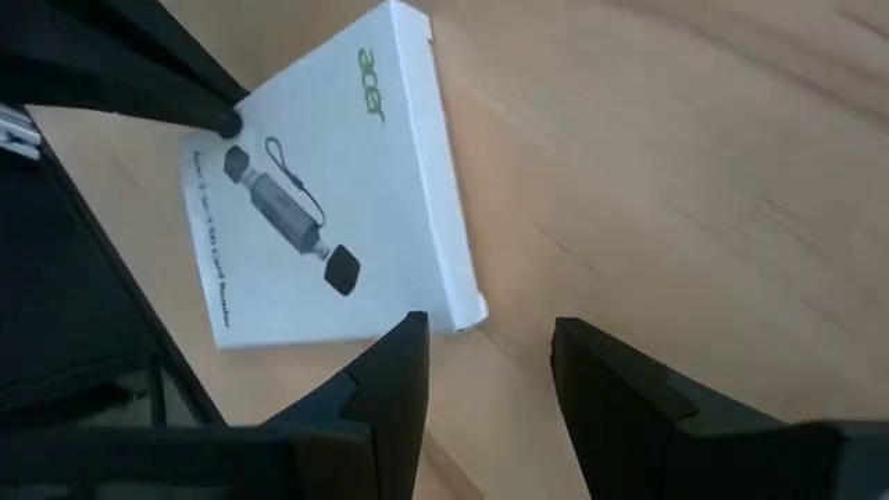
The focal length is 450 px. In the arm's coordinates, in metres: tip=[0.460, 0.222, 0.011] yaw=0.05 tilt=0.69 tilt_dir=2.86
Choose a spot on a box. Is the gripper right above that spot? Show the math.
Box: pixel (320, 228)
Spot straight below the gripper: (522, 316)
Gap right in the picture ≈ -0.058 m
Gap up in the picture ≈ 0.021 m
Picture right, in the arm's axes = (cos(yaw), sin(yaw)) = (cos(0.05), sin(0.05)) = (0.999, 0.050)
Picture up, in the arm's axes = (-sin(yaw), cos(yaw)) = (-0.050, 0.999)
Move = gap right * picture right + gap up * picture up = -0.058 * (0.999, 0.050) + 0.021 * (-0.050, 0.999) = (-0.059, 0.018) m
New position = tip + move = (0.460, 0.222) + (-0.059, 0.018) = (0.401, 0.240) m
Distance to move = sqrt((-0.059)^2 + 0.018^2) = 0.062 m
Lined up (within 0.02 m)? 0.062 >= 0.02, so no
